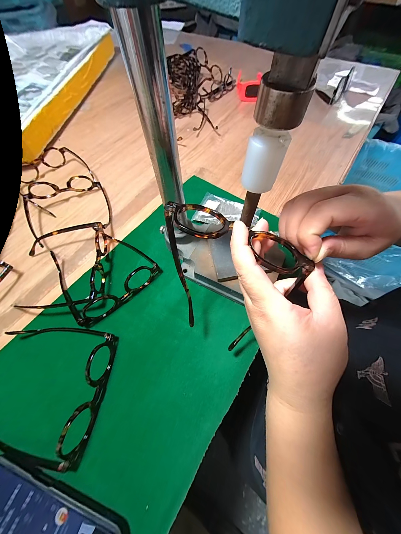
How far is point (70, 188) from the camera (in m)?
0.329
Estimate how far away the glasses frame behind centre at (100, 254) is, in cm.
30.0
